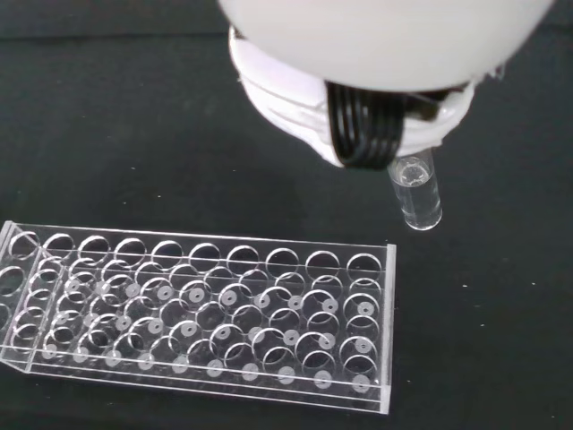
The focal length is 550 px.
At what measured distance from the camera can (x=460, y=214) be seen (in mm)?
402

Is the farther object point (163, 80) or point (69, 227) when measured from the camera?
point (163, 80)

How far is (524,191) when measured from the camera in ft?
1.331

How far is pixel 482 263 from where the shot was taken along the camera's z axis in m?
0.381

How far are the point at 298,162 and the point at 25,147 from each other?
244 millimetres

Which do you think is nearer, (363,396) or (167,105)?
(363,396)

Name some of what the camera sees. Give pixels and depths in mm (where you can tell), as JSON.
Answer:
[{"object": "tube", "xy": [417, 190]}, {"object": "rack", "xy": [202, 317], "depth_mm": 384}]

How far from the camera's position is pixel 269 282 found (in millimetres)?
392

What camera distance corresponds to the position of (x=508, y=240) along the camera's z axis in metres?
0.388

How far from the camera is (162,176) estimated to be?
45.2 centimetres

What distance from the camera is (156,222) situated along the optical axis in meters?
0.430

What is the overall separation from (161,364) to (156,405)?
26mm

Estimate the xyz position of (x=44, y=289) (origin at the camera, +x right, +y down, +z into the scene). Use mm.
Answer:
(-180, 54, 406)

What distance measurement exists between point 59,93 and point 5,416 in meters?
0.288

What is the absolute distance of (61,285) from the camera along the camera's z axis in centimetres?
40.8

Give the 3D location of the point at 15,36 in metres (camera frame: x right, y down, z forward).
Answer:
(-0.278, -0.183, 0.561)

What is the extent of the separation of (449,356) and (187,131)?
278mm

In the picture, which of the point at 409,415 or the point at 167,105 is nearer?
the point at 409,415
